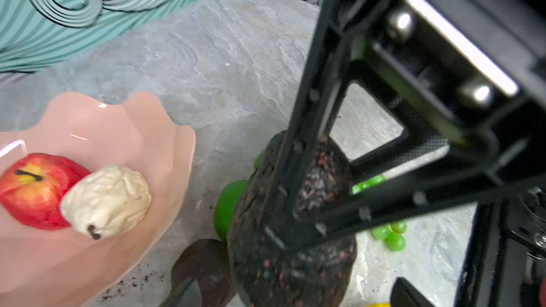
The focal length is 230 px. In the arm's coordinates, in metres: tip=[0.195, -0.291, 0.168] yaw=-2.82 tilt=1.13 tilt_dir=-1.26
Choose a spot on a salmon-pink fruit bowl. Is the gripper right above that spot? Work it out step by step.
Salmon-pink fruit bowl: at (36, 273)
Where the gripper would land: (292, 289)
Offset right in the picture ~ -0.245 m
Offset up in the picture ~ 0.040 m
Picture right, in the arm's axes = (cos(yaw), sin(yaw)) = (cos(-2.82), sin(-2.82)) = (-0.949, -0.316)
Picture up, in the arm's axes = (-sin(yaw), cos(yaw)) = (0.316, -0.949)
Move = offset right * picture right + offset up * picture up = -0.245 * (-0.949, -0.316) + 0.040 * (0.316, -0.949) = (0.245, 0.039) m
Target = tip + move = (0.195, -0.291) + (0.245, 0.039) = (0.440, -0.252) m
Length of the move = sqrt(0.245**2 + 0.039**2) = 0.248 m
Lined up (within 0.02 m)? 0.248 >= 0.02, so no
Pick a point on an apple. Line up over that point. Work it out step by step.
Apple: at (34, 184)
Where the gripper would land: (292, 289)
Offset right in the picture ~ -0.239 m
Offset up in the picture ~ 0.099 m
Picture right, in the arm's axes = (cos(yaw), sin(yaw)) = (cos(-2.82), sin(-2.82)) = (-0.949, -0.316)
Picture up, in the arm's axes = (-sin(yaw), cos(yaw)) = (0.316, -0.949)
Move = offset right * picture right + offset up * picture up = -0.239 * (-0.949, -0.316) + 0.099 * (0.316, -0.949) = (0.258, -0.018) m
Target = tip + move = (0.195, -0.291) + (0.258, -0.018) = (0.453, -0.309) m
Length of the move = sqrt(0.258**2 + (-0.018)**2) = 0.259 m
Already lined up (within 0.02 m)? 0.259 >= 0.02, so no
